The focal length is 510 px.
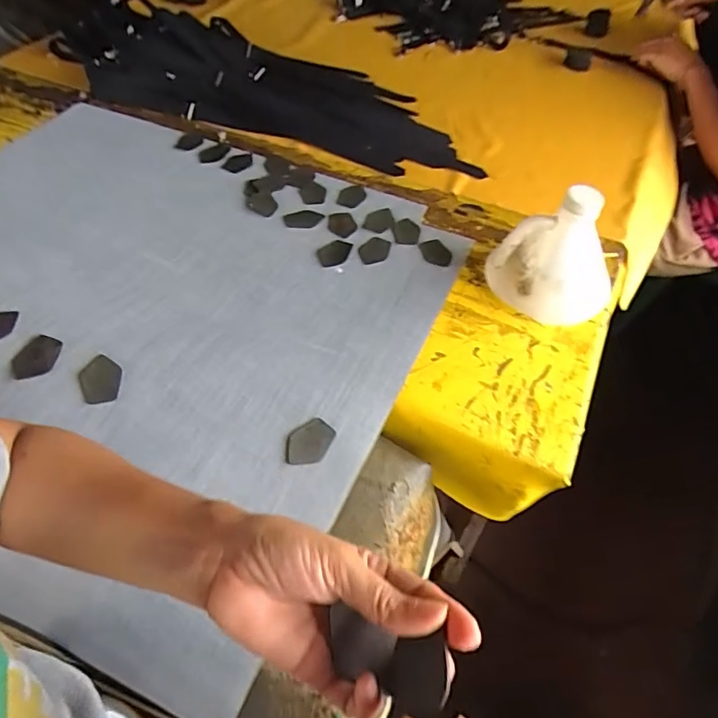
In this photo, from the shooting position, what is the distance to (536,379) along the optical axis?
59.6cm

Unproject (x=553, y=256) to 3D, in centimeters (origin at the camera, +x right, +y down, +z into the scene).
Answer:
(23.2, -12.2, 61.3)

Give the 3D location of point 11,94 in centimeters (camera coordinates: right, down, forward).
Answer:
(-66.5, -50.8, 98.5)

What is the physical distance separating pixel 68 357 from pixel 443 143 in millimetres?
675

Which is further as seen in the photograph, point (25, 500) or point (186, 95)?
point (186, 95)

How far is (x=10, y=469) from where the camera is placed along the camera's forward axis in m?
0.34

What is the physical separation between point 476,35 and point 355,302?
898 mm

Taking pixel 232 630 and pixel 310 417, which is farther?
pixel 310 417

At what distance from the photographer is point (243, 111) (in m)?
0.94

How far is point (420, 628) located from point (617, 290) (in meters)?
0.69

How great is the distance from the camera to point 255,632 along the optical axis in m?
0.26

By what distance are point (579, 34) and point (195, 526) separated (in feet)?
4.71

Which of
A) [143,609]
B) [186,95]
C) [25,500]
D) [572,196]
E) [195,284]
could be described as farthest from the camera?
[186,95]

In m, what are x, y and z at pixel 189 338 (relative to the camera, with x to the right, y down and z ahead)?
(-0.194, -0.023, 0.589)

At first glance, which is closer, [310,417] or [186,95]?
[310,417]

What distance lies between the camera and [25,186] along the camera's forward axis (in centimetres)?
81.4

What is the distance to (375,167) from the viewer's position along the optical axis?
854 mm

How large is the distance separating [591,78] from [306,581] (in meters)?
1.14

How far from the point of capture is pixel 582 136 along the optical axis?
2.885 ft

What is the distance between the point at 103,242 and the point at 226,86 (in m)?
0.45

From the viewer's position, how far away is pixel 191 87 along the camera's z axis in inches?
37.50

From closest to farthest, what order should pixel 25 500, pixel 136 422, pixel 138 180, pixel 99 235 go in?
1. pixel 25 500
2. pixel 136 422
3. pixel 99 235
4. pixel 138 180

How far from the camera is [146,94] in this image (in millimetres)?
970
